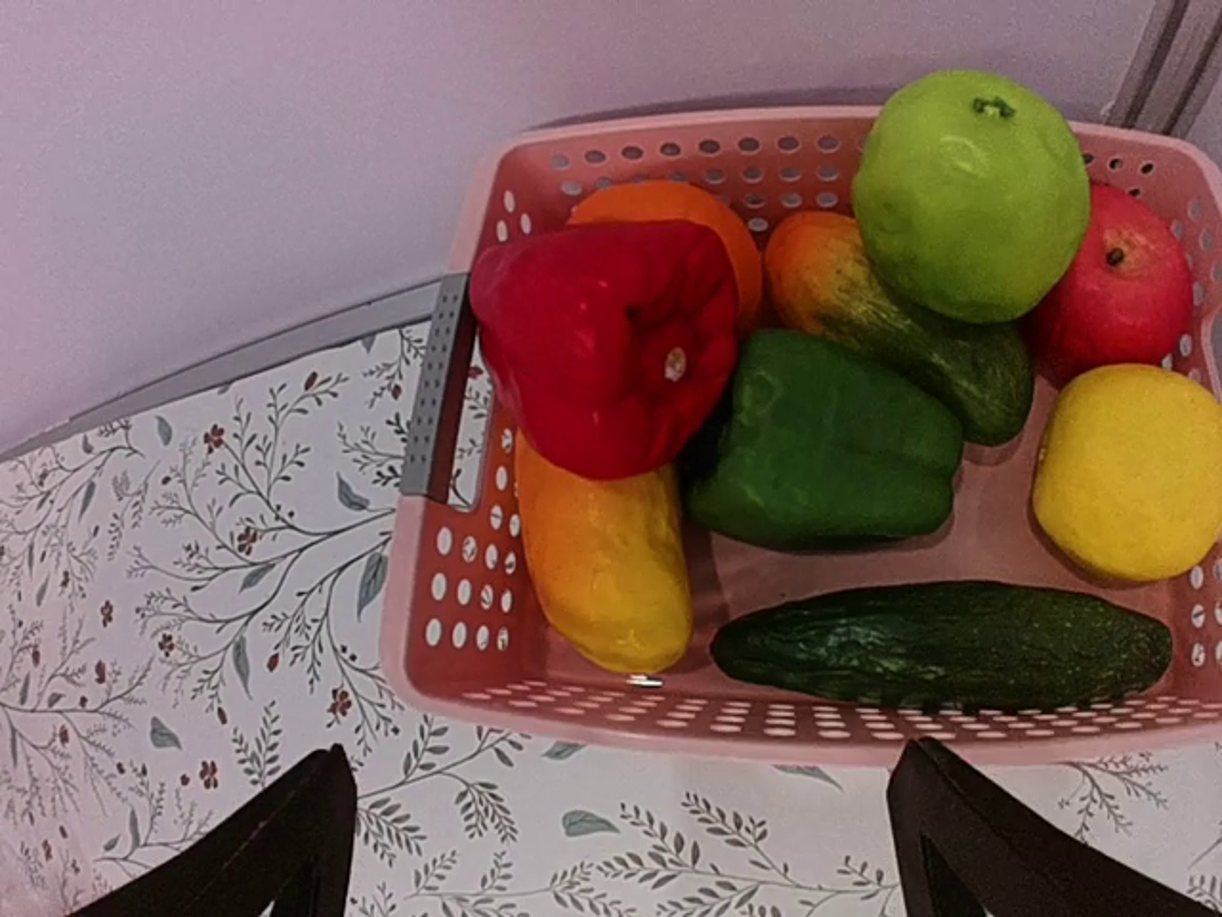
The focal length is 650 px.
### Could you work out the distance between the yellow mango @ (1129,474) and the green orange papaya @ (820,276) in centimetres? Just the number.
12.6

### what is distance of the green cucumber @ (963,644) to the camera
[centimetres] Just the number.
17.8

